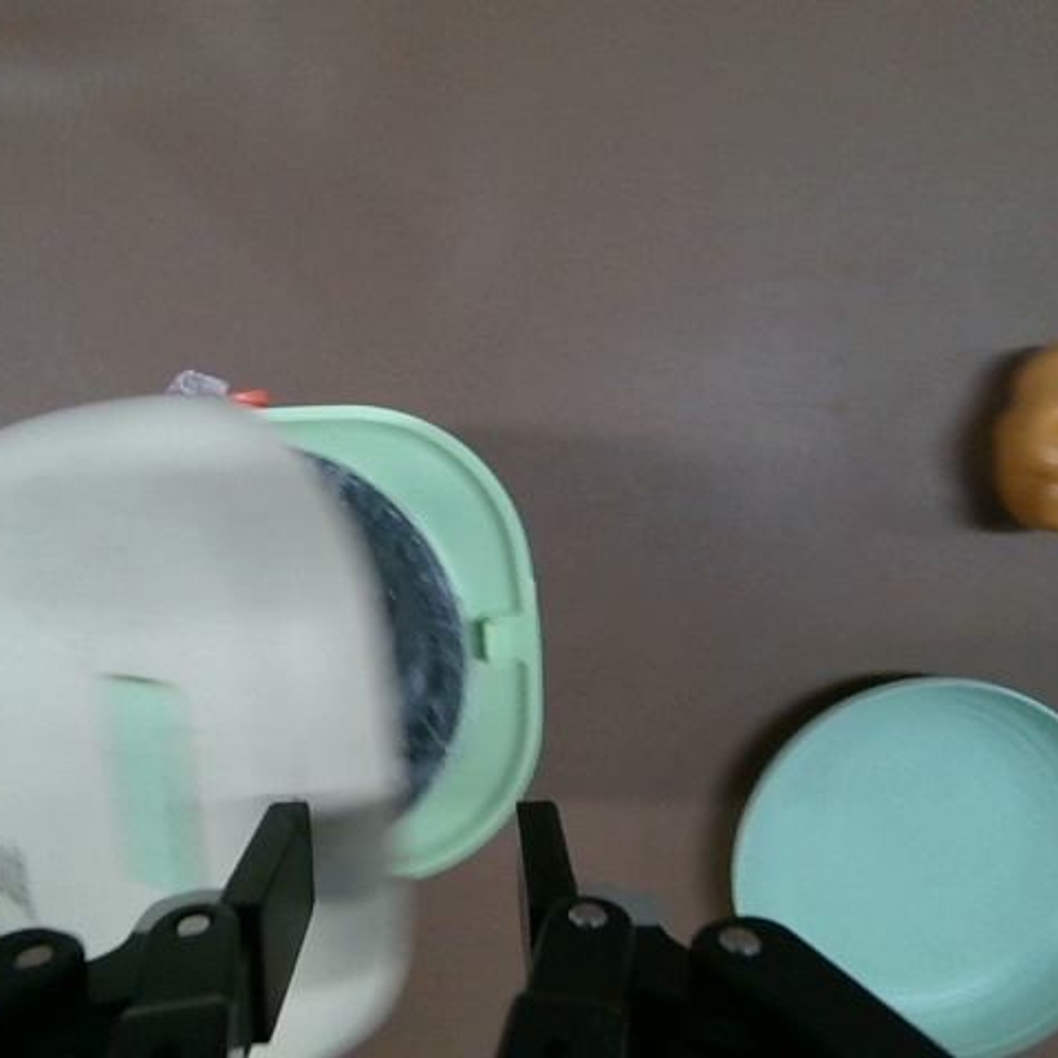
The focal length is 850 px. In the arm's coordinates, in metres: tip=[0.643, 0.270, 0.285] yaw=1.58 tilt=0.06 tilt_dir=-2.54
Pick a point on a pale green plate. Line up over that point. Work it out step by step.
Pale green plate: at (937, 860)
Spot straight below the gripper: (454, 677)
Offset right in the image: about 0.234 m
Offset up in the image: about -0.141 m
Image right, in the arm's axes = (cos(yaw), sin(yaw)) = (cos(1.58), sin(1.58)) = (-0.009, 1.000)
Image up, in the arm's axes = (-sin(yaw), cos(yaw)) = (-1.000, -0.009)
Move = offset right * image right + offset up * image up = 0.234 * (-0.009, 1.000) + (-0.141) * (-1.000, -0.009) = (0.139, 0.235) m
Target = tip + move = (0.643, 0.270) + (0.139, 0.235) = (0.782, 0.505) m
Length of the move = sqrt(0.139^2 + 0.235^2) = 0.273 m
Lined up already (within 0.02 m)? 0.273 >= 0.02, so no
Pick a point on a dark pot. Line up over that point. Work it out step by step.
Dark pot: at (419, 618)
Spot straight below the gripper: (454, 677)
Offset right in the image: about -0.011 m
Offset up in the image: about 0.019 m
Image right, in the arm's axes = (cos(yaw), sin(yaw)) = (cos(1.58), sin(1.58)) = (-0.009, 1.000)
Image up, in the arm's axes = (-sin(yaw), cos(yaw)) = (-1.000, -0.009)
Move = offset right * image right + offset up * image up = -0.011 * (-0.009, 1.000) + 0.019 * (-1.000, -0.009) = (-0.019, -0.011) m
Target = tip + move = (0.643, 0.270) + (-0.019, -0.011) = (0.624, 0.259) m
Length of the move = sqrt((-0.019)^2 + (-0.011)^2) = 0.022 m
Lined up already (within 0.02 m)? 0.022 >= 0.02, so no
